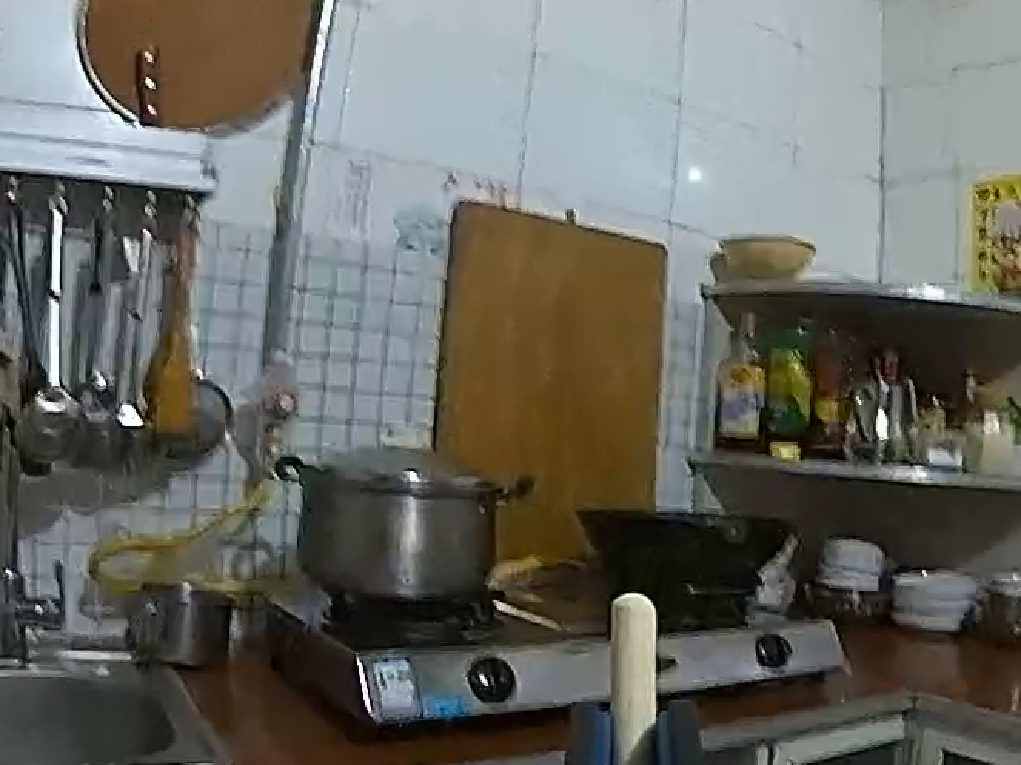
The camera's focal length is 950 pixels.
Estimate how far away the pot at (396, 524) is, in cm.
108.8
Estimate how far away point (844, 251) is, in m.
2.020
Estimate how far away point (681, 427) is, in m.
1.769
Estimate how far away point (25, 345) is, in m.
0.994
